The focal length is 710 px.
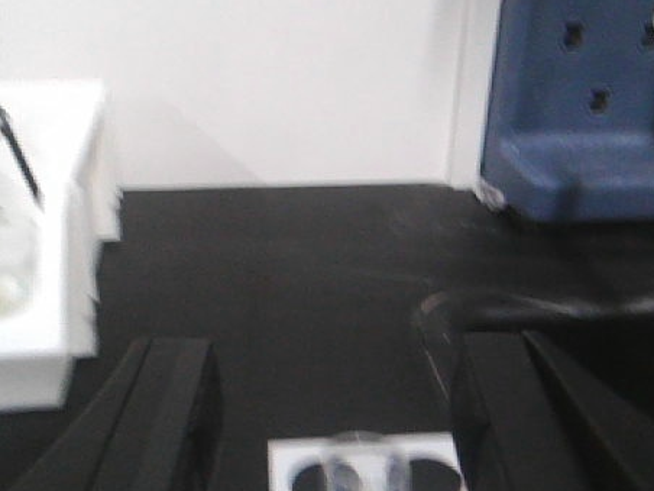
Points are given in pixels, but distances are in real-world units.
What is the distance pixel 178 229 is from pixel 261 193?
3.63 inches

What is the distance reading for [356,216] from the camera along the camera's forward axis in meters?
0.608

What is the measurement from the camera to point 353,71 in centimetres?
61.1

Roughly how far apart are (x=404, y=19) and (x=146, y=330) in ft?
1.080

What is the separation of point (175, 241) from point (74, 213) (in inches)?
6.66

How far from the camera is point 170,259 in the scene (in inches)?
21.31

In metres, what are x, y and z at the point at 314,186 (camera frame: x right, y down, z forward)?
(-0.011, -0.054, 0.657)

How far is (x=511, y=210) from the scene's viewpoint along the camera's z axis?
23.96 inches

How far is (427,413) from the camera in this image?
40.6 centimetres

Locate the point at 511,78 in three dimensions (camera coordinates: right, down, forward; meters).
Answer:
(0.157, -0.141, 0.601)

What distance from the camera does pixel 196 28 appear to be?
0.577m

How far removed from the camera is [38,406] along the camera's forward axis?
0.408 metres

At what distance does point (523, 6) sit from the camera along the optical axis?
57.2cm

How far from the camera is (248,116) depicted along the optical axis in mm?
621

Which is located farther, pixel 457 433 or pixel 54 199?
pixel 54 199

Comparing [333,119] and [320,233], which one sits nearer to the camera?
[320,233]

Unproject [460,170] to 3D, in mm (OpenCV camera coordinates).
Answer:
(124, -69, 658)

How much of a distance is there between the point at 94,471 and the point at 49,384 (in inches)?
13.61

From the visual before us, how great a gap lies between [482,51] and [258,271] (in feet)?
0.893

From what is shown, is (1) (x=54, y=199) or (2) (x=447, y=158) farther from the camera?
(2) (x=447, y=158)

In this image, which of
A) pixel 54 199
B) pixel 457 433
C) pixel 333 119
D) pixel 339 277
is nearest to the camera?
pixel 457 433

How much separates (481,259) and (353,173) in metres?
0.165

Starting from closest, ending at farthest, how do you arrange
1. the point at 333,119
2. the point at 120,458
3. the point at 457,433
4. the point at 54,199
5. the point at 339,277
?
the point at 120,458
the point at 457,433
the point at 54,199
the point at 339,277
the point at 333,119
